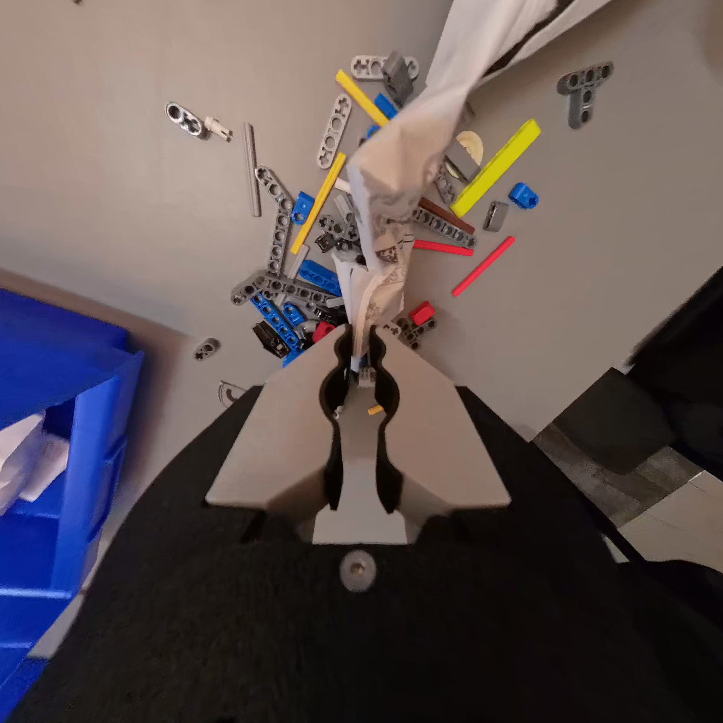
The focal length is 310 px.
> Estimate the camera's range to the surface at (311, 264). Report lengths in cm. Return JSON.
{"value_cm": 17.4}
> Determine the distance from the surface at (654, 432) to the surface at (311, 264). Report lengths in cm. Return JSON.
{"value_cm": 44.4}
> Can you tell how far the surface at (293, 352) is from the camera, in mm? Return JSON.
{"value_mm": 200}
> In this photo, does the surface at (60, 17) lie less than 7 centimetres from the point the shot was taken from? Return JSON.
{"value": false}
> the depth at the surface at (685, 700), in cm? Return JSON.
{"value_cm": 20.6}
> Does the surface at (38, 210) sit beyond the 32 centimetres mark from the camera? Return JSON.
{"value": false}
